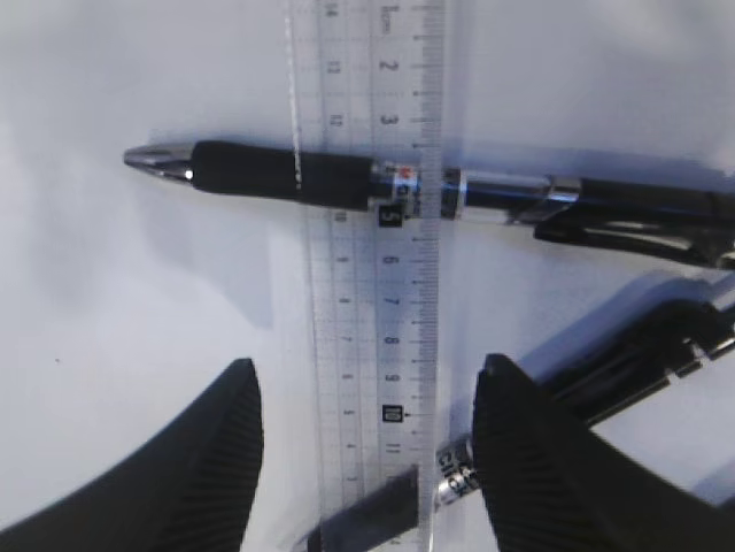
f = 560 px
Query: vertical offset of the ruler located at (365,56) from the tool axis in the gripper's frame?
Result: up by 6 centimeters
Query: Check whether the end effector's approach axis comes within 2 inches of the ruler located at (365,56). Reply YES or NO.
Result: NO
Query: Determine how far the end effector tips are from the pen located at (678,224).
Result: around 7 centimeters
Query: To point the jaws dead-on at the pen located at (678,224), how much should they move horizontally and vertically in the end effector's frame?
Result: right by 6 centimeters, up by 3 centimeters
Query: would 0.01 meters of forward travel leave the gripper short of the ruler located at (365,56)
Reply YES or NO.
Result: YES
